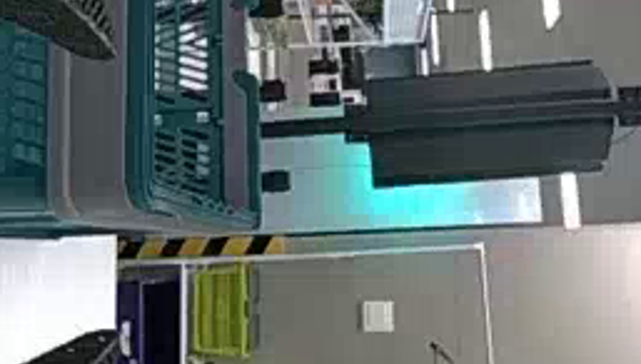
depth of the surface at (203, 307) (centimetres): 197
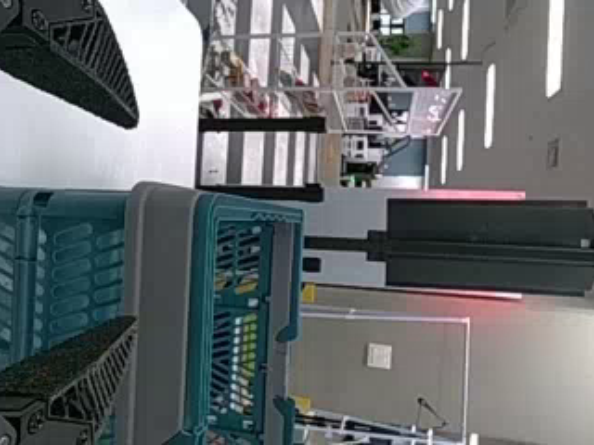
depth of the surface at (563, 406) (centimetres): 195
